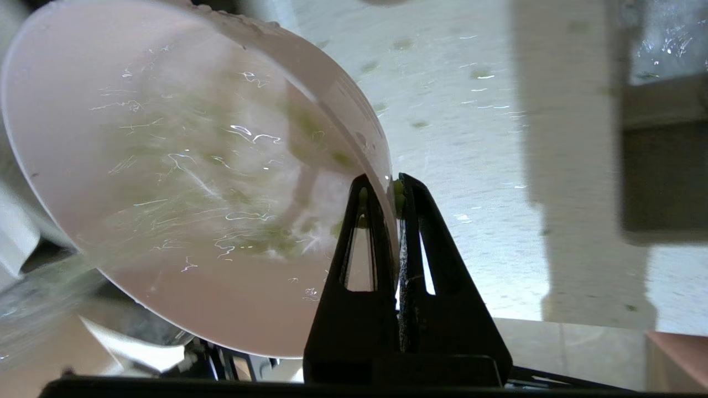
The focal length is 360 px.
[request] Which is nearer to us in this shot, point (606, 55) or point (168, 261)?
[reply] Point (168, 261) is in front.
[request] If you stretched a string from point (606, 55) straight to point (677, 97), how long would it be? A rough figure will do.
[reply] approx 6 centimeters
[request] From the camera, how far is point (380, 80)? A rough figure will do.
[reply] Its depth is about 31 centimeters.
